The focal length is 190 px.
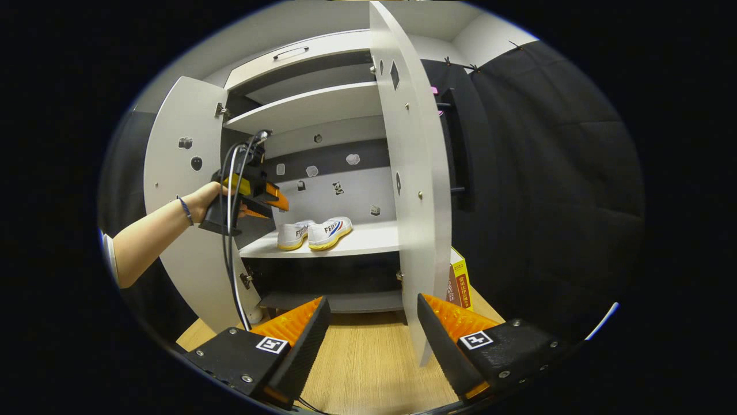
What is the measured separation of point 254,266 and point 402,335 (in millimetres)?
559

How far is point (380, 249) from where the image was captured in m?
0.416

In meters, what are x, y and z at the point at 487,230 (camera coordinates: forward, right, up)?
(0.832, 0.641, -0.111)

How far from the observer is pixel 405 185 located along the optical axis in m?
0.245

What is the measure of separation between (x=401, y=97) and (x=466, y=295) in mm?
555

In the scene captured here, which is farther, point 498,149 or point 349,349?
point 498,149

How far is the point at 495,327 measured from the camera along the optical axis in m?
0.065

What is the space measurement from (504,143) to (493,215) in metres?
0.439

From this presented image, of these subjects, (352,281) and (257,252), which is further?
(352,281)

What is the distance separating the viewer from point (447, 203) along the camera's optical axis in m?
0.136

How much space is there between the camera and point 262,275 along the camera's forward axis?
55.9 centimetres

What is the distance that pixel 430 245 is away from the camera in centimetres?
15.7

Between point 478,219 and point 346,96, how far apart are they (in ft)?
2.830

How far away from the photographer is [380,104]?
494 mm

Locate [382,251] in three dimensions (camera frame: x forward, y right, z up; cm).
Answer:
(41.6, 3.1, -10.2)

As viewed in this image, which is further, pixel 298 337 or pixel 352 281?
pixel 352 281

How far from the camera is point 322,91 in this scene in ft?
1.208
